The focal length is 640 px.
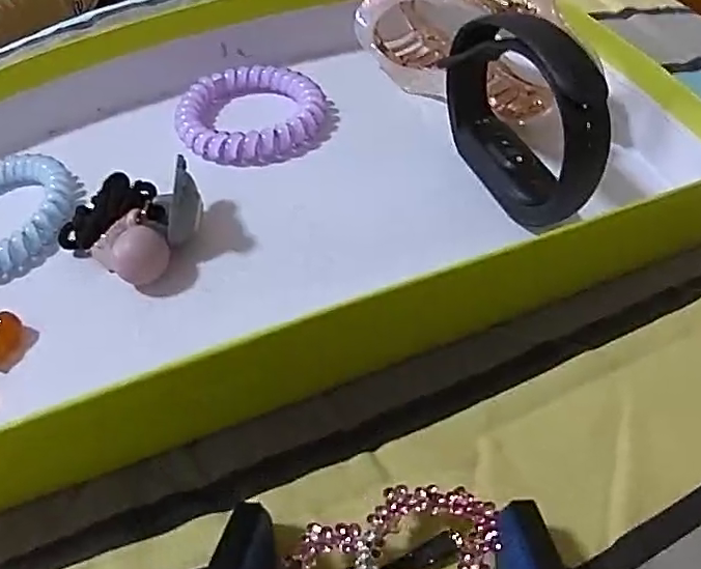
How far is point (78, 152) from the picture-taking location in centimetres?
20.6

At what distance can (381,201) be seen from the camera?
18.4 centimetres

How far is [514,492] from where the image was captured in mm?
128

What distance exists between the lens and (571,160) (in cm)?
14.8

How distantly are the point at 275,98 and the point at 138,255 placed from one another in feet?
0.30

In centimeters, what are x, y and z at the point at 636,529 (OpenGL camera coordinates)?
(6.2, -5.2, -12.1)

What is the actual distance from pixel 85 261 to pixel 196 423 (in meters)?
0.07

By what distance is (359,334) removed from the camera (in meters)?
0.13

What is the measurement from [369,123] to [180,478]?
13.2cm

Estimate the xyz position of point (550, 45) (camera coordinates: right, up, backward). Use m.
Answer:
(0.049, 0.061, -0.147)

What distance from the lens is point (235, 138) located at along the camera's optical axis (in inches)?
7.60

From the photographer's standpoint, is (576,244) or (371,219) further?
(371,219)

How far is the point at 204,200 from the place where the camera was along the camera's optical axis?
18.6 centimetres

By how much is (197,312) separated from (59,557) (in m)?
0.07

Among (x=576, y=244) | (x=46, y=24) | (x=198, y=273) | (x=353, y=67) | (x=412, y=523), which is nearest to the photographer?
(x=412, y=523)

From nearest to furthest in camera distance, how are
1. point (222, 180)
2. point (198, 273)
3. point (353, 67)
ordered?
1. point (198, 273)
2. point (222, 180)
3. point (353, 67)

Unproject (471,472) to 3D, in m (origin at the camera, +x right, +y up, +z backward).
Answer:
(0.026, -0.040, -0.131)

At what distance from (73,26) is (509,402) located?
27.5 centimetres

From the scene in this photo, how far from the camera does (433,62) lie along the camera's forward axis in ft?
0.70

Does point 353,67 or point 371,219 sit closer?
point 371,219

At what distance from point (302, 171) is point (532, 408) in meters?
0.10

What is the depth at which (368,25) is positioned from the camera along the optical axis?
0.22m

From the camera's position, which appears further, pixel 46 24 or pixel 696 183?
pixel 46 24
